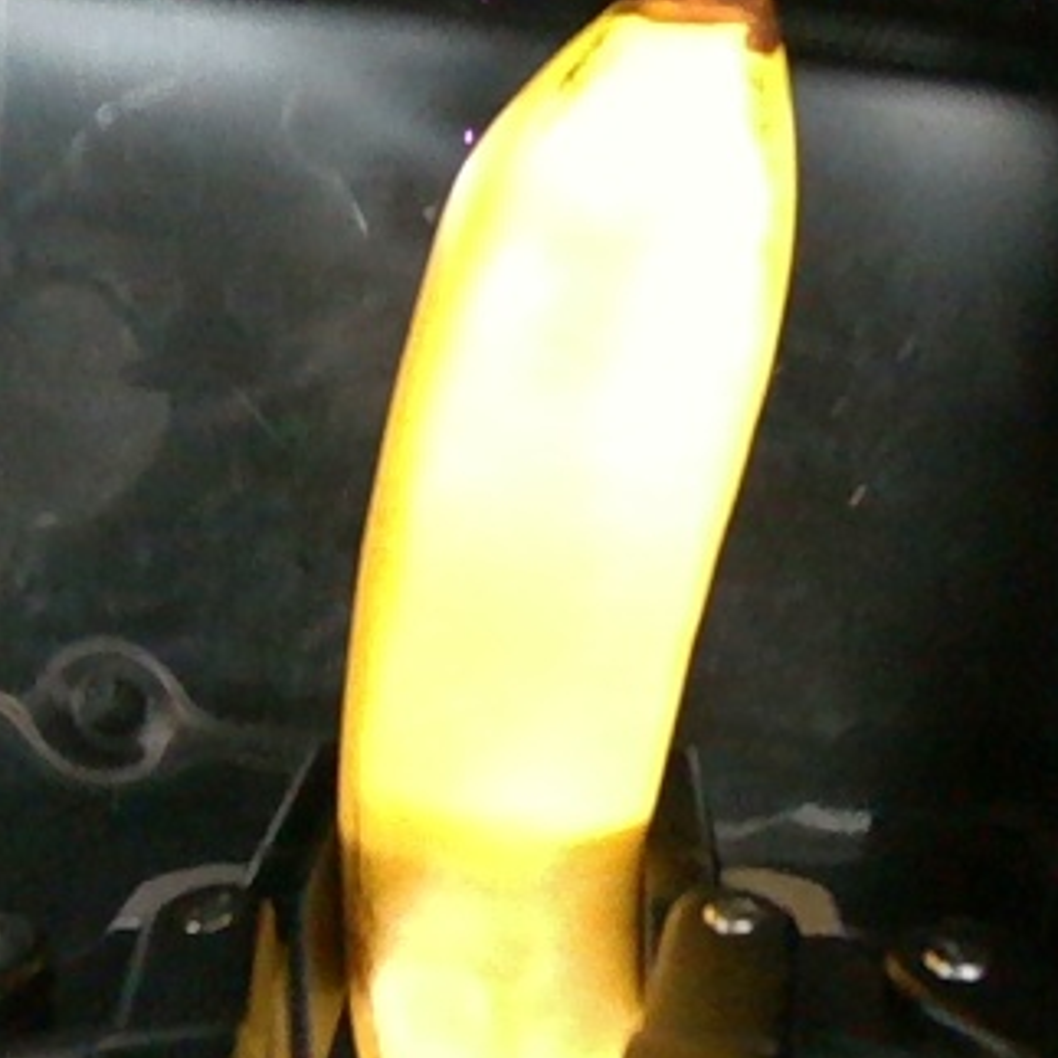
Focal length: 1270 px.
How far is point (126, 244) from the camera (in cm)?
17.6
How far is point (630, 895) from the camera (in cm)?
12.7
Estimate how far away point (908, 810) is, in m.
0.196
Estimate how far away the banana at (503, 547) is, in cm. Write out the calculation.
Physical span ~ 3.4 cm
Edge pixels: (368, 520), (709, 589)
Span in pixels = sqrt((709 - 368)**2 + (589 - 520)**2) = 348 px
Depth = focal length * physical span / span in pixels = 1270 * 3.4 / 348 = 12.4 cm
